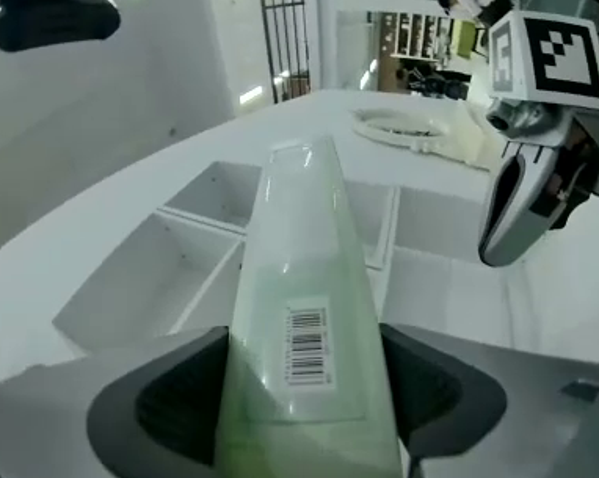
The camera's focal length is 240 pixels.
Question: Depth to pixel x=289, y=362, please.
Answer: 9.4 centimeters

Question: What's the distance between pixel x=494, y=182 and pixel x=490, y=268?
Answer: 69.9 centimeters

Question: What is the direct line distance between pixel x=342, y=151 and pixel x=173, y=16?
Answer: 435.4 centimeters

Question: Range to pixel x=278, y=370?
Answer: 9.3 centimeters

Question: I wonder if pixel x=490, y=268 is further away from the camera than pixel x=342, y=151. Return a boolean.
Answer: false

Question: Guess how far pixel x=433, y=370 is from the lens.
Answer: 7.0 centimeters

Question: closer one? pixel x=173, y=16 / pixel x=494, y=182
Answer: pixel x=494, y=182

